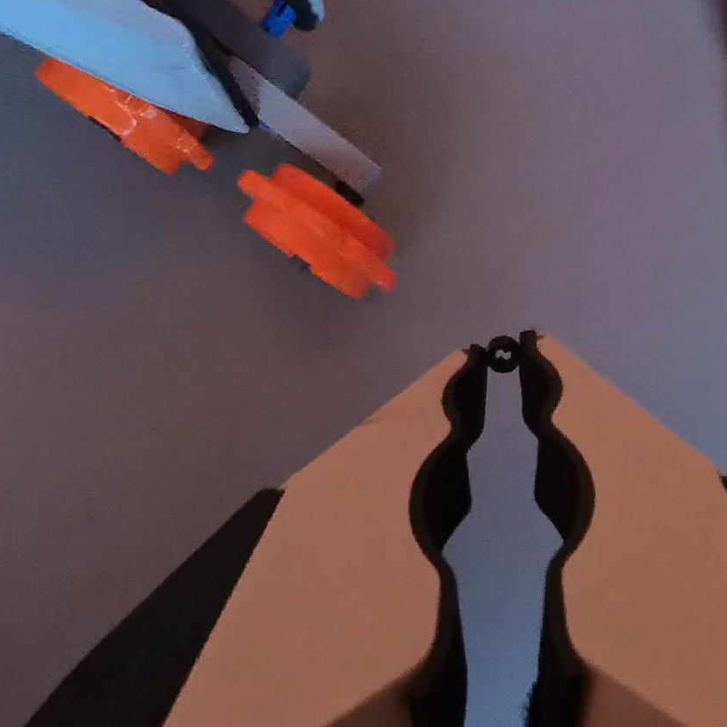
Which is further into the scene, pixel [576, 714] or pixel [109, 213]? Tell me briefly.
Farther: pixel [109, 213]

Estimate the distance between the camera and pixel [548, 46]. [centimeters] Tell me briefly.
Around 20.6 centimeters.

What's the length of the vector from pixel [548, 46] to pixel [159, 214]? [centimeters] Tell me briefly.
It's about 11.9 centimeters.

